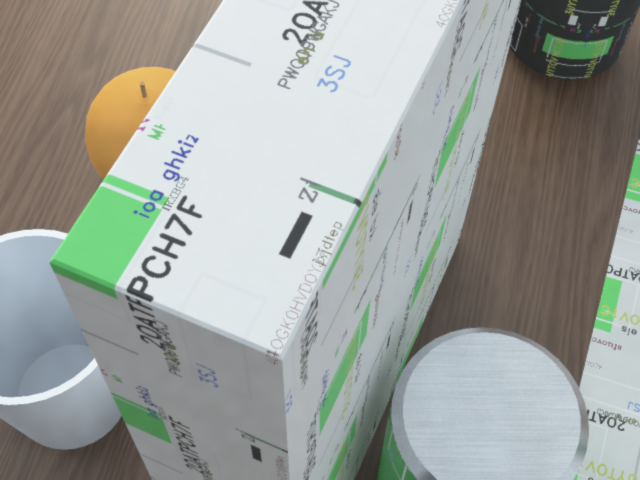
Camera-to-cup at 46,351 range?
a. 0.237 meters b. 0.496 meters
b
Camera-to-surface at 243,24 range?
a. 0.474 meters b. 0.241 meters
b
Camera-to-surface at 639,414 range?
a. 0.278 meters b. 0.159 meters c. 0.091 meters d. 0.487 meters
d
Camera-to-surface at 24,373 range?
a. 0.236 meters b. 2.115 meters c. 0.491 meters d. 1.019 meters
c
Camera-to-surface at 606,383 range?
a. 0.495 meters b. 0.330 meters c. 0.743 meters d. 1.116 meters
a
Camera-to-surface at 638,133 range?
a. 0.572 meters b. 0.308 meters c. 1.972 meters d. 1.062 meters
a
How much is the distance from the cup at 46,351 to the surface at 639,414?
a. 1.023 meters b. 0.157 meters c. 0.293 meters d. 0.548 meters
c
